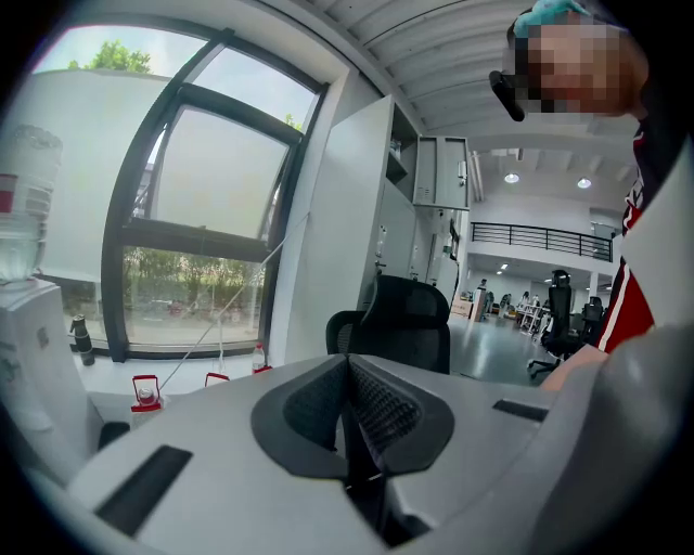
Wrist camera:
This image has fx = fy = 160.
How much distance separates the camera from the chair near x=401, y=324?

roughly 20.2 inches

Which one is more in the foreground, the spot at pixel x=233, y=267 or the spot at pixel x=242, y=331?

the spot at pixel x=233, y=267

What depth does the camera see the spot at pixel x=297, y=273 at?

roughly 32.1 inches

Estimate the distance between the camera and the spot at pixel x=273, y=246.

roughly 38.4 inches

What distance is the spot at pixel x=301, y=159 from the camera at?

roughly 38.2 inches

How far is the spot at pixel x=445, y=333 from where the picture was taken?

roughly 24.3 inches

